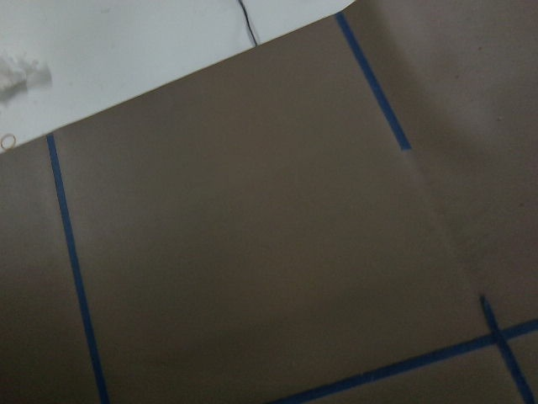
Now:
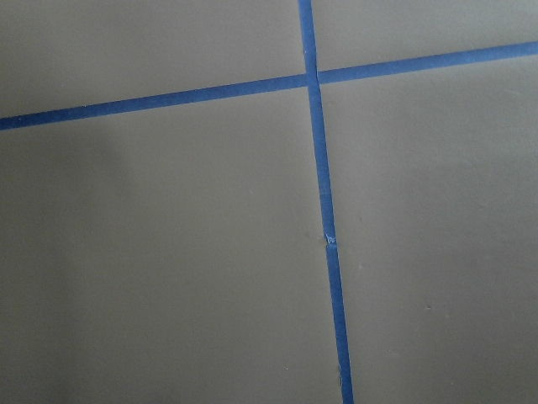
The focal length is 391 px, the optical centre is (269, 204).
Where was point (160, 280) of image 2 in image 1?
out of view
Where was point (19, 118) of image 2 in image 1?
out of view
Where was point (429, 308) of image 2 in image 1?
out of view
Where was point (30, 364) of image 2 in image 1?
out of view
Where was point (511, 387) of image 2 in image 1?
out of view
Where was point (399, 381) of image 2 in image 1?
out of view
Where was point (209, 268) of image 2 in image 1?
out of view
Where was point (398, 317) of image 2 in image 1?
out of view
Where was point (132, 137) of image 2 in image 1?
out of view
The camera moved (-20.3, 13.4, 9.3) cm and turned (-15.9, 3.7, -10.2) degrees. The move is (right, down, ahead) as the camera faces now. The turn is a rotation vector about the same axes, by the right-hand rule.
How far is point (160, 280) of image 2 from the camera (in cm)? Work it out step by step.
Match in image 1: out of view, so can't triangulate
Depth ≈ 33.6 cm
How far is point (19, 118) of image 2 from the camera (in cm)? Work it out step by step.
Match in image 1: out of view, so can't triangulate
Depth ≈ 32.2 cm
